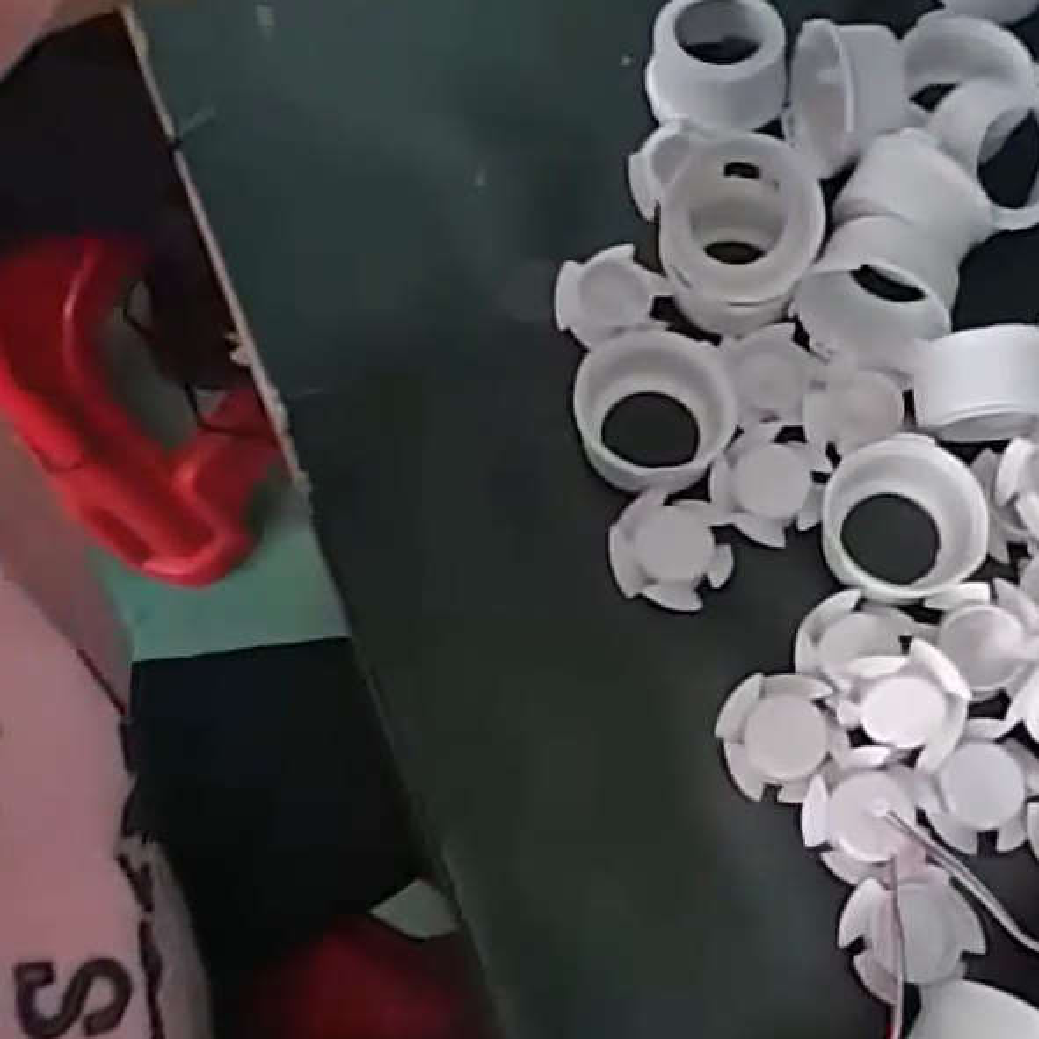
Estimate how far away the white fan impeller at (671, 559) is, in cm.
37.8
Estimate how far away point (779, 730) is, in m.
0.356
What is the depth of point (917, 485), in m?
0.367
